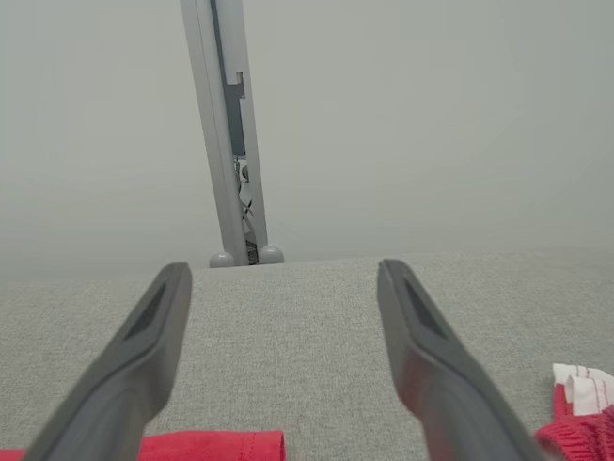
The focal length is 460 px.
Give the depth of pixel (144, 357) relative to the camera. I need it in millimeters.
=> 78
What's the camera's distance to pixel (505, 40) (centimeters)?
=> 60.7
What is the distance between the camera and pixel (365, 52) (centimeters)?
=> 60.9
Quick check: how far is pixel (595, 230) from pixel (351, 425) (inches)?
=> 25.1
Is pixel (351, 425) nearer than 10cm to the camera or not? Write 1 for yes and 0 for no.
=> 0
